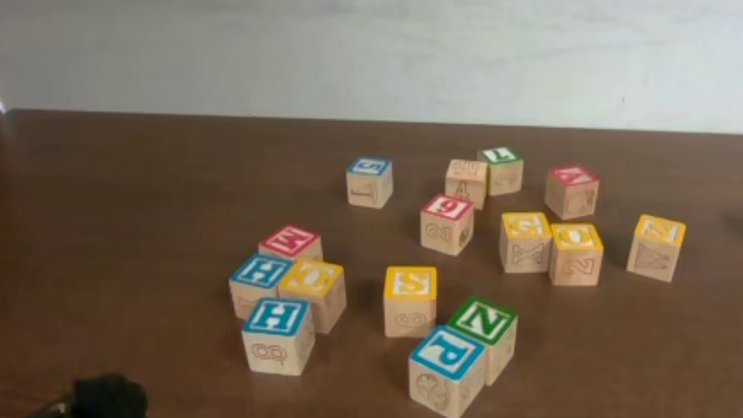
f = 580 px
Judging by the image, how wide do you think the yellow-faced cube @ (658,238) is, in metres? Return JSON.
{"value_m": 0.029}

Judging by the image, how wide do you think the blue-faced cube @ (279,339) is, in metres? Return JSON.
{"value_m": 0.038}

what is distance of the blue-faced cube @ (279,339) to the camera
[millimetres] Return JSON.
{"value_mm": 304}

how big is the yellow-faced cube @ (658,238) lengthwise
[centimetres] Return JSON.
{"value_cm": 4.1}

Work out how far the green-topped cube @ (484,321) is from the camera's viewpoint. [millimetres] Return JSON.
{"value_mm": 311}

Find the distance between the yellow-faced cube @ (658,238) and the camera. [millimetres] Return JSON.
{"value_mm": 385}

